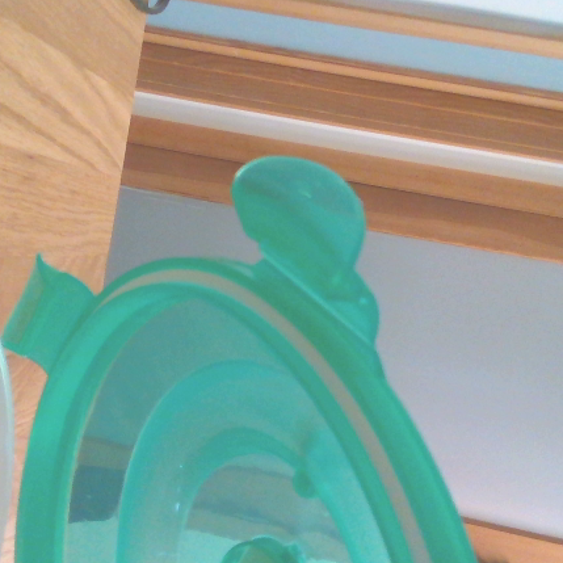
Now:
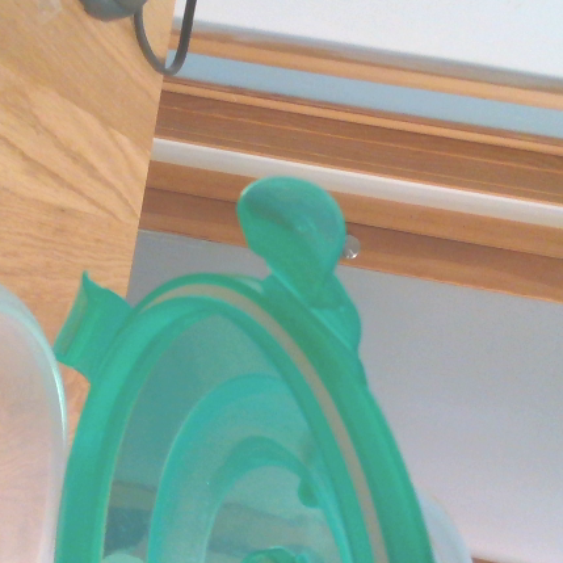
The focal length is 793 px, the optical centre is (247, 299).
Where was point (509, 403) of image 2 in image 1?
[513, 366]
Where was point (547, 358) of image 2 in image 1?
[553, 321]
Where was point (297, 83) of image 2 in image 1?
[300, 35]
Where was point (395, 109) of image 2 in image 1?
[401, 63]
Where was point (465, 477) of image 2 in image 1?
[467, 439]
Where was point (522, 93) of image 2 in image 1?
[533, 42]
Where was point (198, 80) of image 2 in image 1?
[198, 33]
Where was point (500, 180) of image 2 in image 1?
[509, 138]
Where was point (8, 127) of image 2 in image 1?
out of view
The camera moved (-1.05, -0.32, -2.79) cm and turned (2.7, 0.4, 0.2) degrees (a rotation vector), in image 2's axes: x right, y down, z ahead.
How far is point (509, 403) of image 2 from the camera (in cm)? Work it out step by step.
Match in image 1: (513, 366)
Lens distortion: small
Corrected for the turn = (513, 366) rotated by (-2.7, -0.4, -0.2) degrees = (508, 403)
Parallax in x = 508 − 509 = -1 px, too small to triangulate
Depth by eye ≈ 200.0 cm
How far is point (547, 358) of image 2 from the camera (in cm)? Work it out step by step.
Match in image 1: (553, 321)
Lens distortion: small
Corrected for the turn = (553, 321) rotated by (-2.7, -0.4, -0.2) degrees = (548, 357)
Parallax in x = 548 − 547 = 1 px, too small to triangulate
Depth by eye ≈ 197.9 cm
